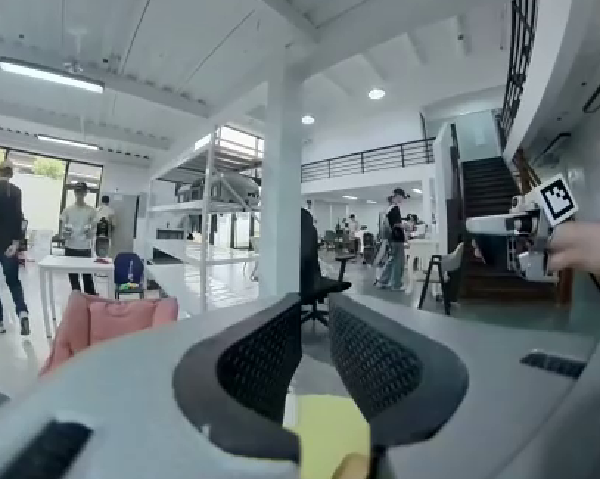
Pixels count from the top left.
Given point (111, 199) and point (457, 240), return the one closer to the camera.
point (457, 240)
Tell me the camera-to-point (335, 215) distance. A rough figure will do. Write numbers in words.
seven hundred eighty-five centimetres
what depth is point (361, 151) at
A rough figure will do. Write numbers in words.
seven hundred twenty-five centimetres
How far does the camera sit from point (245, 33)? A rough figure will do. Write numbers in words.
one hundred thirty-eight centimetres
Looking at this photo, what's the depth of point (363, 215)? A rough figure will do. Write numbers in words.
seven hundred forty-one centimetres
